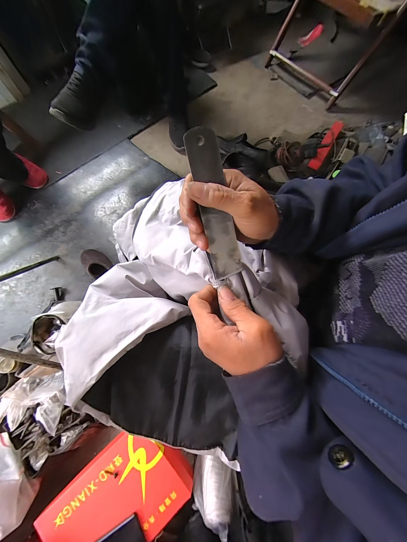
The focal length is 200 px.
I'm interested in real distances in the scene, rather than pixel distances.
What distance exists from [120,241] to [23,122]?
106.5cm

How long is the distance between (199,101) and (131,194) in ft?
1.629

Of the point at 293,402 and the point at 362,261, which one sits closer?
the point at 293,402

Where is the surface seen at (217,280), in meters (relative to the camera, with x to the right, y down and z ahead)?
(0.017, 0.012, 0.246)

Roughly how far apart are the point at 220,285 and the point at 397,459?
187 millimetres

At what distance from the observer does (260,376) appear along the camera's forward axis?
198mm

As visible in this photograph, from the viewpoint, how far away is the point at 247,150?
0.803m

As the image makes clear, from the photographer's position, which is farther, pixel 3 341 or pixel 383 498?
pixel 3 341

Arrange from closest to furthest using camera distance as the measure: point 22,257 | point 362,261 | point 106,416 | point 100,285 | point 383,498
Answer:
point 383,498 → point 362,261 → point 106,416 → point 100,285 → point 22,257

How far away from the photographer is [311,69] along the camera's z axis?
0.826 metres

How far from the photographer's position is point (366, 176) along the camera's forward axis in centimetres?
28.9

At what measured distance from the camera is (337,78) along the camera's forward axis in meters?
0.837

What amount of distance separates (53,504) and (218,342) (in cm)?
64.4

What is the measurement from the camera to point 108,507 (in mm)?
467

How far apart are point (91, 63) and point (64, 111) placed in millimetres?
151

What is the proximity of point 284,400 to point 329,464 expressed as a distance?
0.185 ft

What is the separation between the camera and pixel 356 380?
173mm

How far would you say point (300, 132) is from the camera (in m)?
0.882

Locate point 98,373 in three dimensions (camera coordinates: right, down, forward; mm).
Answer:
(-125, 122, 244)

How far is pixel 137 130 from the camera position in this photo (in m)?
0.905

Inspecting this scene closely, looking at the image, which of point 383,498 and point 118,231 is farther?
point 118,231

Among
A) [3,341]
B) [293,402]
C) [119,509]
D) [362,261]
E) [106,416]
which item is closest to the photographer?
[293,402]

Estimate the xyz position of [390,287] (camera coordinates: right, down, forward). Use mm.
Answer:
(175, 16, 192)
